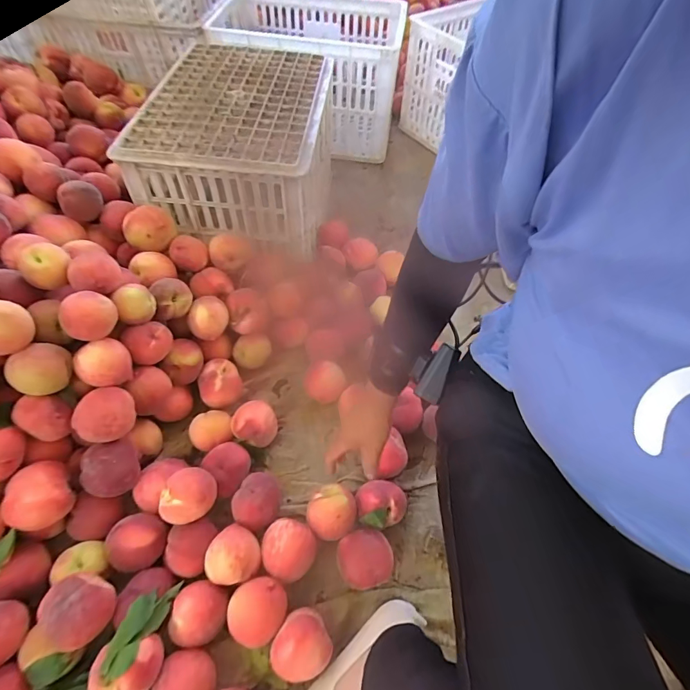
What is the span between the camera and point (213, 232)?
760mm

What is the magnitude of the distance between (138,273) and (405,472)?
1.851ft

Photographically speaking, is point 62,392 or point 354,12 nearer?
point 62,392

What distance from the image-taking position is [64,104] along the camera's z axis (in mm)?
868

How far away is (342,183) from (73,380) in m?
0.795

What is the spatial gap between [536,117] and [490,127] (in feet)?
0.119

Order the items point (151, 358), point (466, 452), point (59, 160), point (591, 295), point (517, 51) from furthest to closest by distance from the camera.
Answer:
point (59, 160) → point (151, 358) → point (466, 452) → point (591, 295) → point (517, 51)

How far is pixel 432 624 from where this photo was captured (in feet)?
1.833

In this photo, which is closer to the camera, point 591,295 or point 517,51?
point 517,51

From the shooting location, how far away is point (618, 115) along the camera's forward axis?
142 millimetres

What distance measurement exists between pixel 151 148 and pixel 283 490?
607 millimetres

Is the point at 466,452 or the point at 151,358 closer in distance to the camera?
the point at 466,452

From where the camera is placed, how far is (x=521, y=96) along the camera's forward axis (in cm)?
16.9

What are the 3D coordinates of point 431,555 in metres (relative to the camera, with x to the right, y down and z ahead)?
(0.135, 0.328, 0.614)

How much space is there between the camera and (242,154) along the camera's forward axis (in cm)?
64.2

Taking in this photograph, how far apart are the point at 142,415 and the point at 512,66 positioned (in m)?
0.660

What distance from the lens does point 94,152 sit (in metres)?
0.781

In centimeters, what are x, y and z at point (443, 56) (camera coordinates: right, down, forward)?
(29.0, -84.6, 115.2)

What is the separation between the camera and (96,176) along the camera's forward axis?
0.705 metres

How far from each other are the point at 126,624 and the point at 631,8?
0.660 metres

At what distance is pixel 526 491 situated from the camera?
1.048 feet

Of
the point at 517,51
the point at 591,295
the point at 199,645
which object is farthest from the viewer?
the point at 199,645

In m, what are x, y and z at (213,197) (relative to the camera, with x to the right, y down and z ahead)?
(-0.236, -0.265, 0.706)
